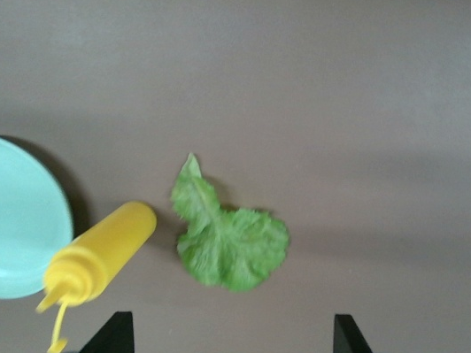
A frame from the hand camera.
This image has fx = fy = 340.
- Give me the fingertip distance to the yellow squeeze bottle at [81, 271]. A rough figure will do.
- 16 centimeters
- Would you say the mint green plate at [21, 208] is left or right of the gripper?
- Left
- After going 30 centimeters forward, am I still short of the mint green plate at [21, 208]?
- No
